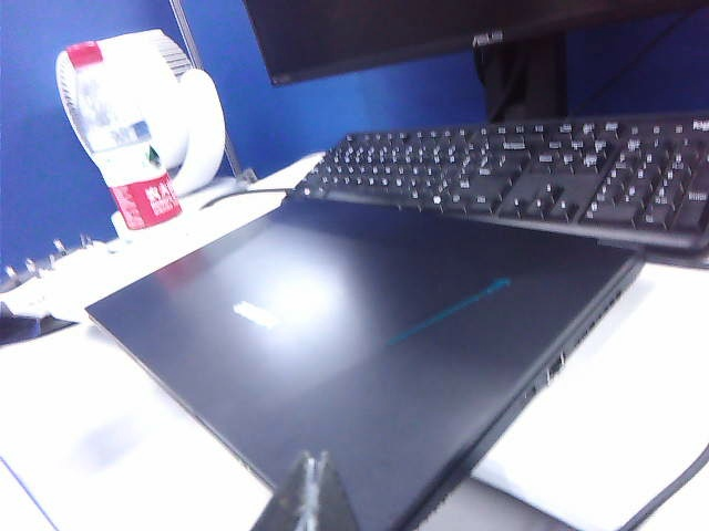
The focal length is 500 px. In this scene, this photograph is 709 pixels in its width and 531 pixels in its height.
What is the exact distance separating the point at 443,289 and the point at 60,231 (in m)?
0.745

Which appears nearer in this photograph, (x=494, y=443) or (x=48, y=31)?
(x=494, y=443)

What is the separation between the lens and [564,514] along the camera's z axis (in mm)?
191

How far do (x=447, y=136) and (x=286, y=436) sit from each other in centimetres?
39.2

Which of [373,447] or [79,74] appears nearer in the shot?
[373,447]

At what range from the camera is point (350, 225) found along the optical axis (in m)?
0.439

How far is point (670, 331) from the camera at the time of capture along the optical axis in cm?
26.5

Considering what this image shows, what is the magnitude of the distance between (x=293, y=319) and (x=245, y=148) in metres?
0.734

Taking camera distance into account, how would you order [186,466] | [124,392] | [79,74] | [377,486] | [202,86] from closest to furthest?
[377,486]
[186,466]
[124,392]
[79,74]
[202,86]

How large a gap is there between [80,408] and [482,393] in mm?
280

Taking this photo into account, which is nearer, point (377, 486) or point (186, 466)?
point (377, 486)

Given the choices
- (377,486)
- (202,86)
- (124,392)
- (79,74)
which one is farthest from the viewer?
(202,86)

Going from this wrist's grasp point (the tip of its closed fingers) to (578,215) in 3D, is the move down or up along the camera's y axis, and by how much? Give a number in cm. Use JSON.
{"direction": "up", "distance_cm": 7.3}

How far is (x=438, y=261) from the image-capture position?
34.0cm

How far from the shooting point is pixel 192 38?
35.87 inches

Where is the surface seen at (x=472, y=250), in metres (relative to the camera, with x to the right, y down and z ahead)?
(0.076, -0.009, 0.342)

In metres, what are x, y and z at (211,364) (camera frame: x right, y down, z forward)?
(-0.089, 0.060, 0.301)

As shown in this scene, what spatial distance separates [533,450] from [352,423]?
80 millimetres

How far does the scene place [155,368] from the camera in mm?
313

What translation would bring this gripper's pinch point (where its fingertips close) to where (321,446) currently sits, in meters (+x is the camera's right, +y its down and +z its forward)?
(-0.008, 0.043, 0.126)

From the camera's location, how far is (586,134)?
433mm

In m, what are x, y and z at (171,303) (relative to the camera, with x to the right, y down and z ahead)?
(-0.147, 0.031, 0.392)

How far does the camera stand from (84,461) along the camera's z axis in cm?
29.6

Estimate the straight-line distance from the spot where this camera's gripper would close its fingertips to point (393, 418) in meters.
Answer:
0.136

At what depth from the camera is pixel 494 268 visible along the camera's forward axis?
315mm

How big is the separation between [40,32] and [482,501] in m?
0.895

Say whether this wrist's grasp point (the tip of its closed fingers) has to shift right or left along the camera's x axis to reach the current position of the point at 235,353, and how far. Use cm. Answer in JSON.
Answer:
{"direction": "left", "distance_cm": 6.7}
